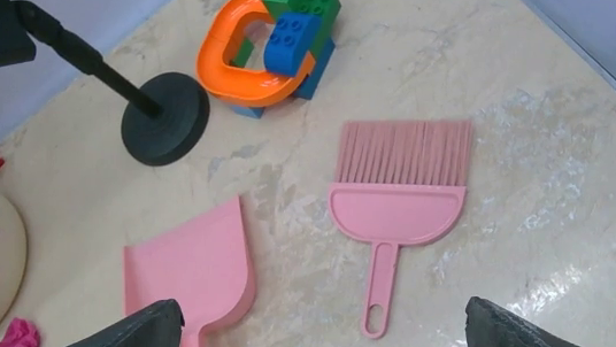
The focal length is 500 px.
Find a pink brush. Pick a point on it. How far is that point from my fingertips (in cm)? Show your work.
Where the fingertips would meet: pixel (317, 338), depth ≈ 14.8 cm
Pink brush: pixel (398, 191), depth ≈ 43.0 cm
Ahead = object depth - fingertip depth = 43.0 - 14.8 = 28.2 cm
Right of the fingertips ≈ 6.5 cm
Down from the fingertips ≈ -7.6 cm
Total distance = sqrt(ahead^2 + right^2 + down^2) = sqrt(28.2^2 + 6.5^2 + (-7.6)^2) = 29.9 cm
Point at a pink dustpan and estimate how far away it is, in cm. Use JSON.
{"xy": [187, 265], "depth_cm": 49.4}
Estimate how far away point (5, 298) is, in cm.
54.8
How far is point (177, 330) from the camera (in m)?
0.146
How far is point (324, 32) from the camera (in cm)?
47.3
